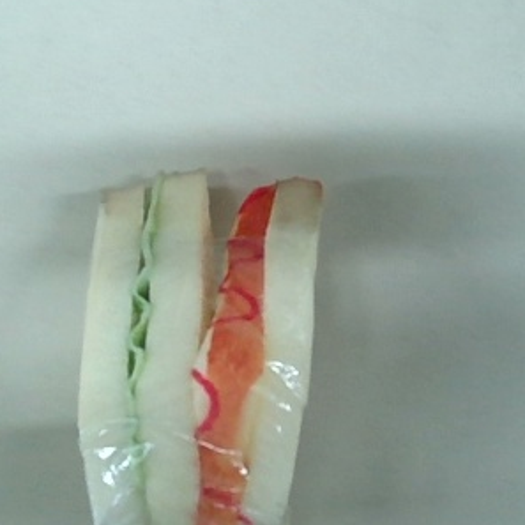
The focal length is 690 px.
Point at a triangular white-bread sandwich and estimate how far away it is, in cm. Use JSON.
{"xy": [149, 296], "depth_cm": 14.2}
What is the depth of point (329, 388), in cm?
20.4
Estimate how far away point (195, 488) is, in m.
0.124
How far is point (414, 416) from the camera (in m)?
0.209
